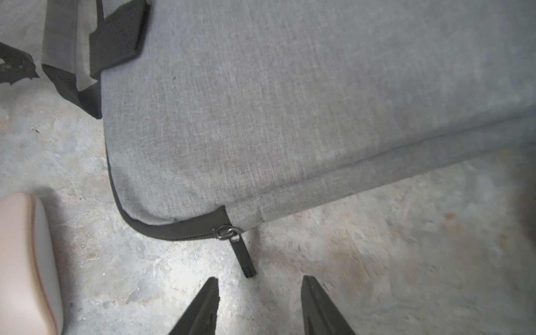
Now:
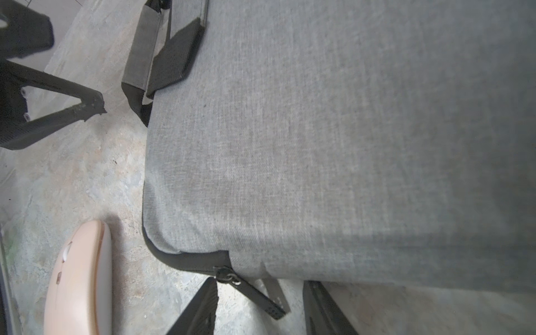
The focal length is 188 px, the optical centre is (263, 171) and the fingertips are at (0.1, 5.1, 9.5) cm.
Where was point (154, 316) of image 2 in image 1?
[115, 270]
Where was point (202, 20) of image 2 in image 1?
out of view
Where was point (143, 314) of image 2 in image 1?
[100, 272]
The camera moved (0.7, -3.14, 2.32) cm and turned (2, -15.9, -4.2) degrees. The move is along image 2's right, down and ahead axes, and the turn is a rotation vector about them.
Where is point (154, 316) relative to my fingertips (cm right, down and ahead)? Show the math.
Match in image 1: (115, 270)
Lens distortion: small
Without the rotation = (115, 270) rotated by (-2, 15.9, 4.2) degrees = (179, 254)
Parallax in y = 254 − 316 = -62 px
Pixels from centre = 254 − 171 = 83 px
Depth = (focal length × move down − pixels from centre × move ahead) ÷ parallax = (188 × (-3.14) − 83 × 2.32) ÷ (-62) = (-590.32 − 192.56) ÷ (-62) = -782.88 ÷ (-62) = 12.6 cm
Right of the camera ≈ -7.3 cm
Down from the camera ≈ 9.1 cm
Offset = (right, down, depth) − fingertips = (-7.3, 9.1, 12.6) − (0.1, 5.1, 9.5) = (-7.4, 4.0, 3.1) cm
Is that point where the fingertips would close? no
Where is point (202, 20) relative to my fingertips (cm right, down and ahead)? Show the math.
Match in image 1: out of view, so can't triangulate
Depth ≈ 13.4 cm
Right of the camera ≈ -4.3 cm
Down from the camera ≈ -10.1 cm
Offset = (right, down, depth) − fingertips = (-4.3, -10.1, 13.4) − (0.1, 5.1, 9.5) = (-4.4, -15.2, 3.9) cm
Is that point where the fingertips would close? no
